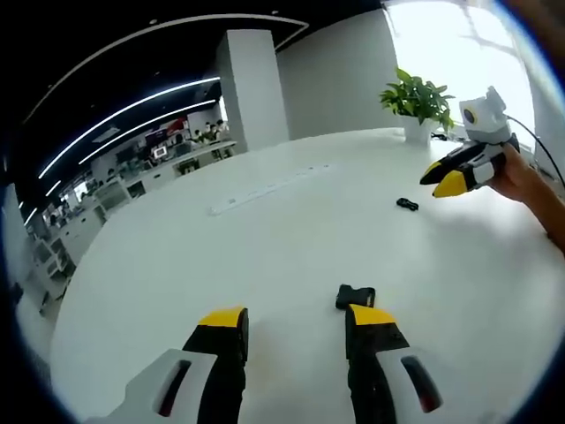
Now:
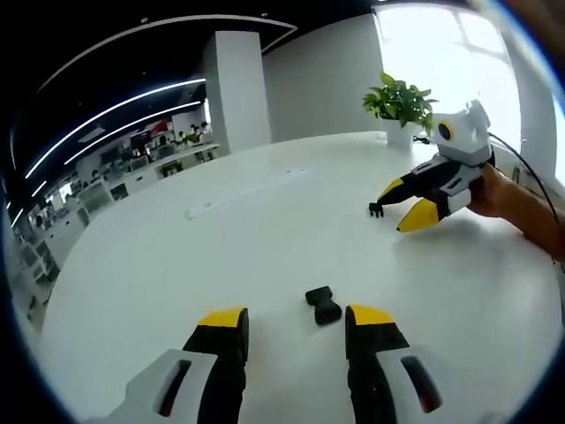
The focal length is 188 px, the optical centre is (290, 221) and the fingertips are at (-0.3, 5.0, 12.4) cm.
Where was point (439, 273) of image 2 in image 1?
[464, 268]
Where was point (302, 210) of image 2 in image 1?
[329, 206]
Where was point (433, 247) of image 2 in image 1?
[457, 243]
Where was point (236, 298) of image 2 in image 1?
[251, 297]
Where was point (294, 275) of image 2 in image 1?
[315, 273]
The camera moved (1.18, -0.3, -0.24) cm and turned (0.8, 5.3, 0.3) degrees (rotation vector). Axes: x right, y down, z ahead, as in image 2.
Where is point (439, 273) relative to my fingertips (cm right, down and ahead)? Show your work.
Same point in image 1: (464, 268)
Lens distortion: too large to triangulate
Depth by eye ≈ 13.2 cm
Right of the camera ≈ 14.2 cm
Down from the camera ≈ 4.9 cm
From the fingertips = (right, down, depth) - fingertips = (14.2, 4.9, 13.2) - (-0.3, 5.0, 12.4) = (14.5, -0.1, 0.8) cm
Between the fingers? no
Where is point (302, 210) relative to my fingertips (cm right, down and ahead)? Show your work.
Same point in image 1: (329, 206)
Lens distortion: small
With the camera's turn undone = (329, 206) rotated by (-0.8, -5.3, -0.3) degrees = (311, 209)
Shift in x = 311 - 302 = 9 px, too small to triangulate
Depth by eye ≈ 26.5 cm
Right of the camera = (x - centre x) * depth / focal length = (302 - 290) * 26.5 / 188 = 1.7 cm
Down from the camera = (y - centre y) * depth / focal length = (210 - 221) * 26.5 / 188 = -1.6 cm
From the fingertips = (right, down, depth) - fingertips = (1.7, -1.6, 26.5) - (-0.3, 5.0, 12.4) = (2.0, -6.6, 14.1) cm
Between the fingers? no
